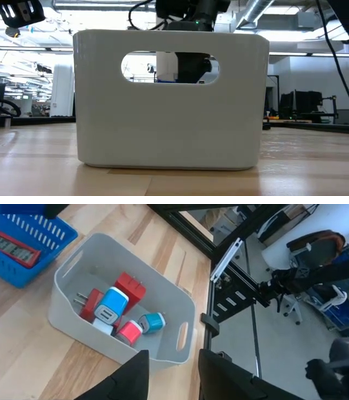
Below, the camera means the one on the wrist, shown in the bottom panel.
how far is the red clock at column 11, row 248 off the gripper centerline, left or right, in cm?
Left 21 cm
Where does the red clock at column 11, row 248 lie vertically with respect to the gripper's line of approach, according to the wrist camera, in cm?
Up 5 cm
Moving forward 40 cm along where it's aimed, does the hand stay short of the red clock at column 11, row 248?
No
